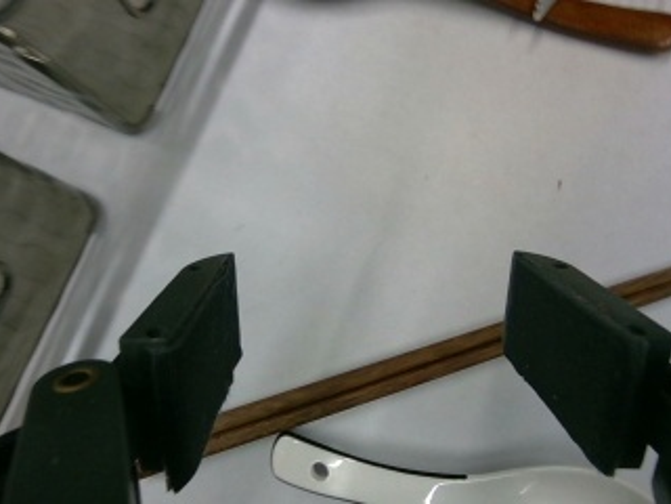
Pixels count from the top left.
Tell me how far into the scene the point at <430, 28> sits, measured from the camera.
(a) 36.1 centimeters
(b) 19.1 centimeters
b
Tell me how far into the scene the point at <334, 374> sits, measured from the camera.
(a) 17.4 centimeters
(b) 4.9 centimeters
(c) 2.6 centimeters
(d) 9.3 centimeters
a
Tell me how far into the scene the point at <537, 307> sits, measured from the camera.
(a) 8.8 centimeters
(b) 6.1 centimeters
a
